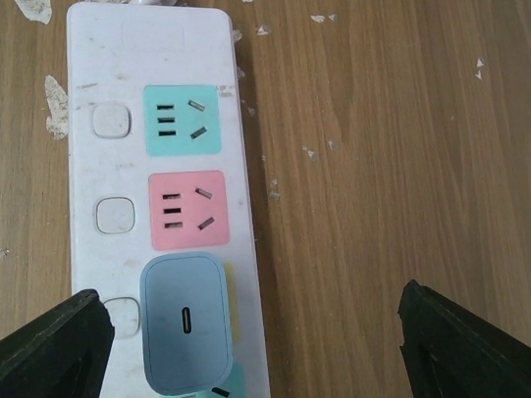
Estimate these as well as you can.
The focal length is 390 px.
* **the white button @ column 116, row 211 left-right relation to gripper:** left
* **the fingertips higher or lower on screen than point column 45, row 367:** higher
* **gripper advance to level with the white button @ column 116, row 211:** 67 mm
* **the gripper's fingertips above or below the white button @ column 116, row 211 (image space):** below
